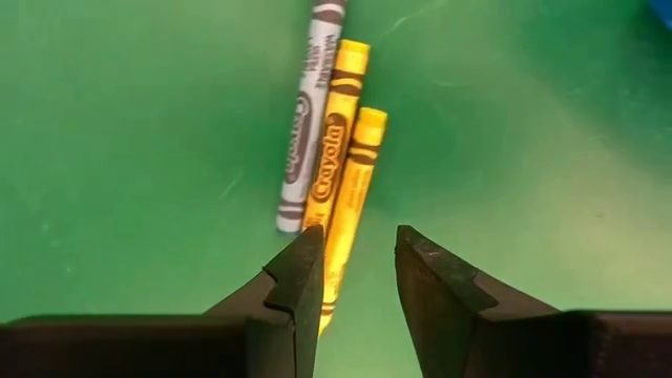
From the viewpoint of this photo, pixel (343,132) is 10.5 cm away.
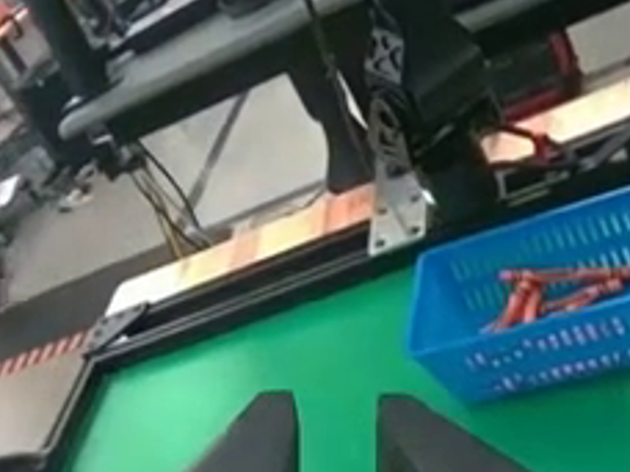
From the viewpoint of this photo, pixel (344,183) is 302.1 cm away.
